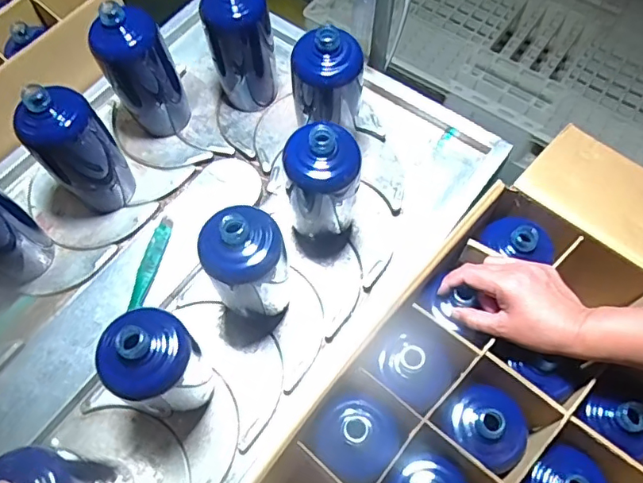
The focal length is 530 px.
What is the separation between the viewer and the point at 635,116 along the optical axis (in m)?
1.45

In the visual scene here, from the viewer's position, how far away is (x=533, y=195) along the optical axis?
57.5 centimetres

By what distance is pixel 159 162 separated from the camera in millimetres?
728

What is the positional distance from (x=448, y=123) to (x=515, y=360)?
0.35 m

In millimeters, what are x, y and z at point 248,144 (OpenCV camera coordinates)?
(-102, -134, 733)

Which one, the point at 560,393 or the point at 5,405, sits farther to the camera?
the point at 5,405

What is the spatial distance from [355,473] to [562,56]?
1505 millimetres

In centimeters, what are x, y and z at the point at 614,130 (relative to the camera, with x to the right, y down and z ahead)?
(79.1, -30.0, 143.0)

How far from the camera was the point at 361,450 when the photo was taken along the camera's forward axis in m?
0.53

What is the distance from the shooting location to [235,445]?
0.57 m

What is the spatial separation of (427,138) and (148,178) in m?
0.39

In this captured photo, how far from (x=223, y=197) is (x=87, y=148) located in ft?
0.56

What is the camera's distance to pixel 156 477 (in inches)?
22.09

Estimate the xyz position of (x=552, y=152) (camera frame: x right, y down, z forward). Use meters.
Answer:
(0.269, -0.103, 0.616)

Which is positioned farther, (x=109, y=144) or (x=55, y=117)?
(x=109, y=144)

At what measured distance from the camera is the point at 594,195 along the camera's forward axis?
1.936 feet

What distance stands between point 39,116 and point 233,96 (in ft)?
0.88

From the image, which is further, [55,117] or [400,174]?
[400,174]

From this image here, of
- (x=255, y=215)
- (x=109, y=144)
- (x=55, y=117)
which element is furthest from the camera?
(x=109, y=144)

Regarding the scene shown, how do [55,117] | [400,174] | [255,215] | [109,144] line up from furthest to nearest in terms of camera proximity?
[400,174], [109,144], [55,117], [255,215]

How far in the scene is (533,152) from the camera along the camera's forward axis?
4.899ft

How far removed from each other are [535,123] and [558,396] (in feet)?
3.50

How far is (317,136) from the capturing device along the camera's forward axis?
51.3cm
